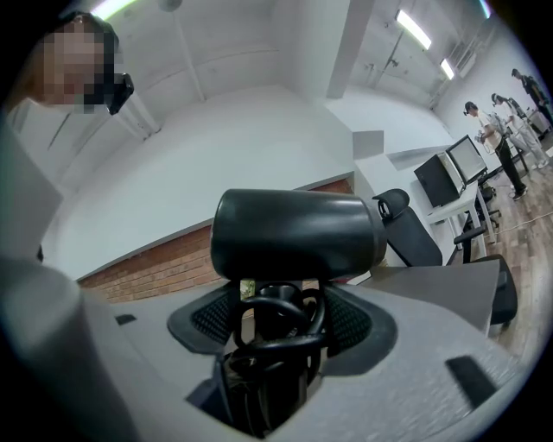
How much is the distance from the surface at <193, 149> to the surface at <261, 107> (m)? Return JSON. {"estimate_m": 0.823}
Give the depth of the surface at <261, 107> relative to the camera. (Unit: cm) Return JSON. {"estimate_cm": 113.4}
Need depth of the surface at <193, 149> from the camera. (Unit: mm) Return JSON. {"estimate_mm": 942}
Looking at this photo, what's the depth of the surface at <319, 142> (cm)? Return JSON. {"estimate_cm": 98.1}
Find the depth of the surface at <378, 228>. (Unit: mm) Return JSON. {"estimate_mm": 90}
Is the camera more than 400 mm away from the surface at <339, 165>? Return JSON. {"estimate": true}
